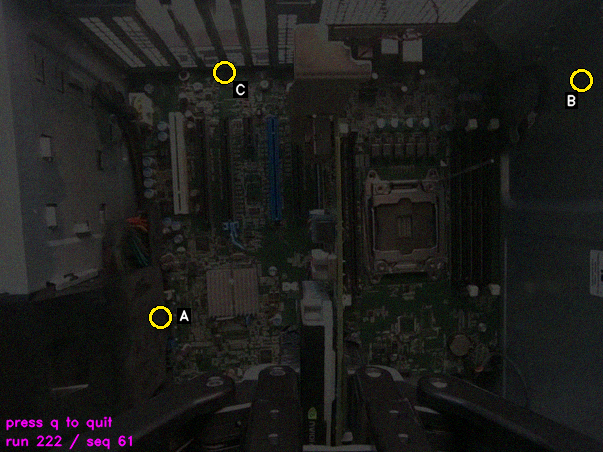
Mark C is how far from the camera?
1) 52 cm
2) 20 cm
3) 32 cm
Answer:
3
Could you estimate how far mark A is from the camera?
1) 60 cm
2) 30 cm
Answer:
2
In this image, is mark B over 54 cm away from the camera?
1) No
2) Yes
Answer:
1
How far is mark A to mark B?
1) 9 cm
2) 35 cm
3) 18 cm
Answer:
2
